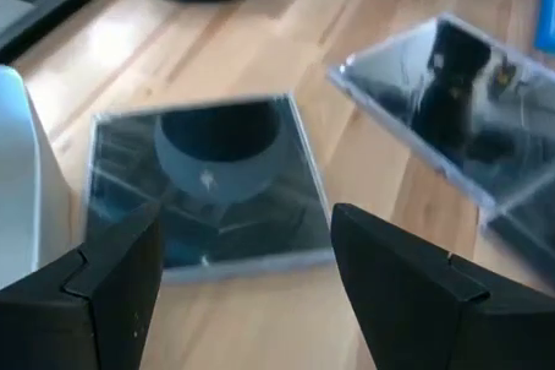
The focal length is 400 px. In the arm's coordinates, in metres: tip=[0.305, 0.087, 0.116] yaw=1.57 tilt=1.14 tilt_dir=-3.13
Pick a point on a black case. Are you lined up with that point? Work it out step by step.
Black case: at (208, 194)
Spot straight below the gripper: (253, 367)
Offset right in the picture ≈ -0.024 m
Offset up in the picture ≈ 0.103 m
Picture right, in the arm's axes = (cos(yaw), sin(yaw)) = (cos(1.57), sin(1.57)) = (0.001, 1.000)
Picture up, in the arm's axes = (-sin(yaw), cos(yaw)) = (-1.000, 0.001)
Move = offset right × picture right + offset up × picture up = -0.024 × (0.001, 1.000) + 0.103 × (-1.000, 0.001) = (-0.103, -0.024) m
Target = tip + move = (0.305, 0.087) + (-0.103, -0.024) = (0.202, 0.063) m
Distance to move = √((-0.103)² + (-0.024)²) = 0.106 m
Lined up (within 0.02 m)? 0.106 ≥ 0.02, so no
